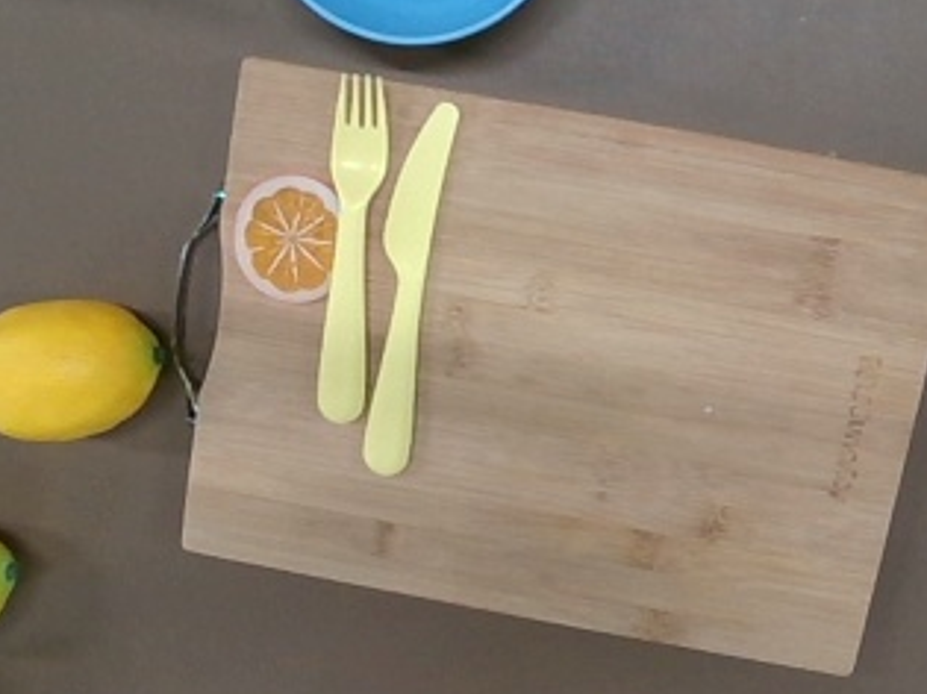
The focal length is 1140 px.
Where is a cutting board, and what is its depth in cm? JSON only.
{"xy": [678, 330], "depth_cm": 52.3}
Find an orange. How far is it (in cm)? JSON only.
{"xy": [286, 216], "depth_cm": 52.1}
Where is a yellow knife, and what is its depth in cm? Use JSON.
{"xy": [416, 186], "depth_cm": 51.6}
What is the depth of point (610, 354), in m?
0.526
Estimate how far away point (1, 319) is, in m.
0.513
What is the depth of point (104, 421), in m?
0.521
